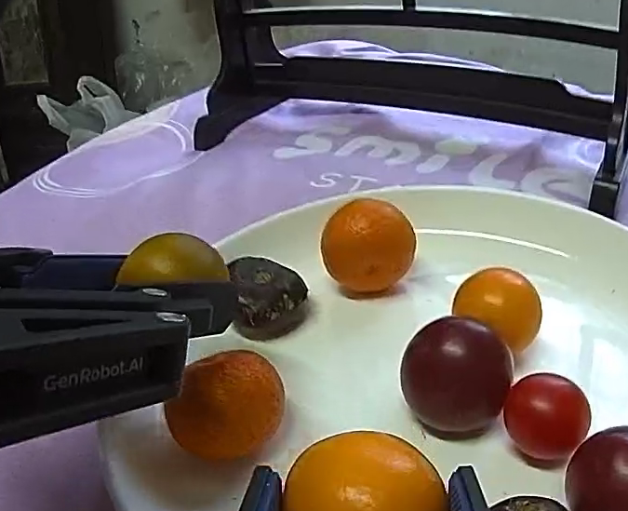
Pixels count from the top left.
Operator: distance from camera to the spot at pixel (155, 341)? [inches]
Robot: 4.6in or so.
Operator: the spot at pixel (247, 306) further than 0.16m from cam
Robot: yes
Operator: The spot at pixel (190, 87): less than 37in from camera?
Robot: no
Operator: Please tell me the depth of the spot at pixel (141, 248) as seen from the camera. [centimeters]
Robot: I'd estimate 19.7cm.
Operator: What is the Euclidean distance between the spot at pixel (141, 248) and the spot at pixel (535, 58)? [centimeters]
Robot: Looks like 96.1cm.
